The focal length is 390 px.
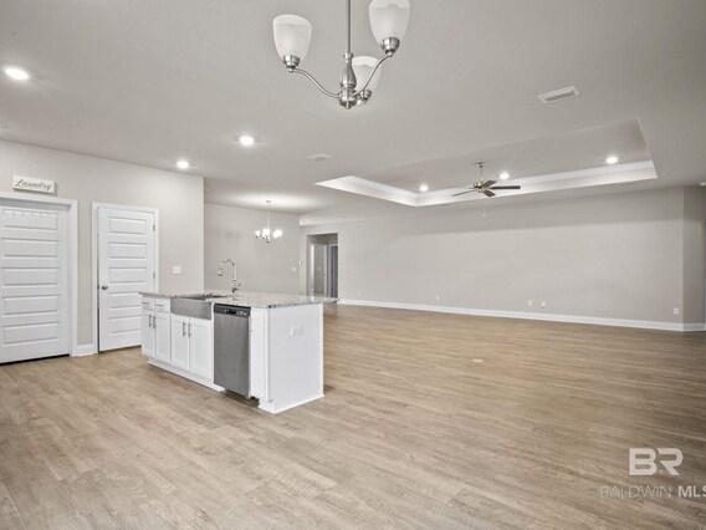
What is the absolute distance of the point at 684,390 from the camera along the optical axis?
12.6 feet

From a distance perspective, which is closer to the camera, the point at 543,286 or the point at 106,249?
the point at 106,249

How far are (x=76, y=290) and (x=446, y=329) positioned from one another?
19.9 feet

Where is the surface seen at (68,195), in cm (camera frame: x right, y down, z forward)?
(-374, -91, 520)

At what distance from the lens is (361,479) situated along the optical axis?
7.31ft

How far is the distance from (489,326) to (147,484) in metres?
6.95

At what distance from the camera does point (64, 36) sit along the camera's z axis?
2.62 metres

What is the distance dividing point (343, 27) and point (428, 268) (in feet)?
28.8

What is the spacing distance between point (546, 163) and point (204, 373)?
6.12 meters

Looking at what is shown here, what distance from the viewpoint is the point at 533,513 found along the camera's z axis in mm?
1920

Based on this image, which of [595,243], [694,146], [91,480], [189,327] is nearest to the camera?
[91,480]

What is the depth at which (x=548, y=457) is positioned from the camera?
2.48 metres

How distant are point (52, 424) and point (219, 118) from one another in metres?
3.08

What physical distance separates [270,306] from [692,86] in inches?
154

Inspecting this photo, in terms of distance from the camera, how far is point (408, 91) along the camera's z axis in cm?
341

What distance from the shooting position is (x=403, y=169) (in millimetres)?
7041

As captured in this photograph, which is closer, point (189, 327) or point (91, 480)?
point (91, 480)

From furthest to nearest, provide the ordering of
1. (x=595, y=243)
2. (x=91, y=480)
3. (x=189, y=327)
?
(x=595, y=243)
(x=189, y=327)
(x=91, y=480)

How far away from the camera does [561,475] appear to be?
89.1 inches

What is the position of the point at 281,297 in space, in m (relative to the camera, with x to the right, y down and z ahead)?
(-0.69, 0.32, 3.79)

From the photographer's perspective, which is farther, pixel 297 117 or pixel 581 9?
pixel 297 117

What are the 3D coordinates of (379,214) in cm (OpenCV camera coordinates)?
(77, -144, 1123)

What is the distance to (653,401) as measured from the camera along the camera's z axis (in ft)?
11.5
